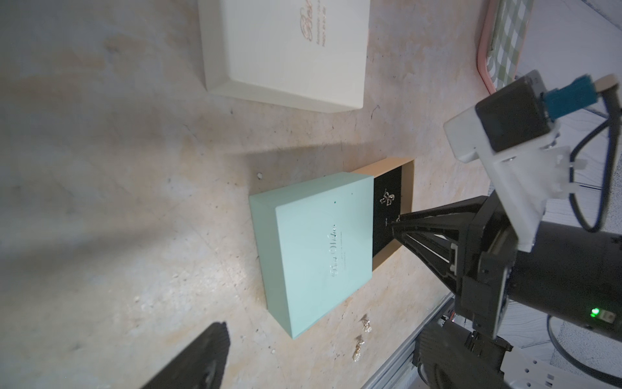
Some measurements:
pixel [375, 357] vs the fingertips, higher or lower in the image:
lower
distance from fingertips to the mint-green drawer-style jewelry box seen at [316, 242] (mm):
57
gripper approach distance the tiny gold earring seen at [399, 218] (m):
0.126
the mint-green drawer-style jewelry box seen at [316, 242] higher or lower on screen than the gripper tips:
higher
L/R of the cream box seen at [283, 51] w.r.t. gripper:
left
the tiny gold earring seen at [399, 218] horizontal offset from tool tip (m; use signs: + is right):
0.081
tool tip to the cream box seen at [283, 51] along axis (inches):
2.6
